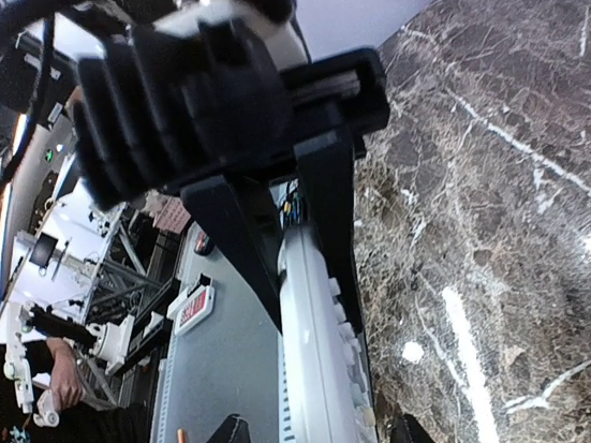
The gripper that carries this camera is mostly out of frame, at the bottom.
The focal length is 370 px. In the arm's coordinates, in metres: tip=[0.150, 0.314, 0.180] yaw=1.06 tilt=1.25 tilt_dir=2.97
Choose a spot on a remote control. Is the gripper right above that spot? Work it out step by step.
Remote control: at (314, 352)
Where the gripper would land: (516, 442)
Error right in the image: about 0.003 m
Error up in the image: about 0.023 m
Image right, in the arm's axes = (cos(yaw), sin(yaw)) = (cos(1.06), sin(1.06)) = (0.489, 0.872)
Image up, in the arm's axes = (-sin(yaw), cos(yaw)) = (-0.872, 0.489)
Move = error right * image right + error up * image up = 0.003 * (0.489, 0.872) + 0.023 * (-0.872, 0.489) = (-0.019, 0.014) m
Goal = tip + move = (0.150, 0.314) + (-0.019, 0.014) = (0.131, 0.328) m
Length of the move = sqrt((-0.019)^2 + 0.014^2) = 0.024 m
Lined up (within 0.02 m)? 0.024 >= 0.02, so no
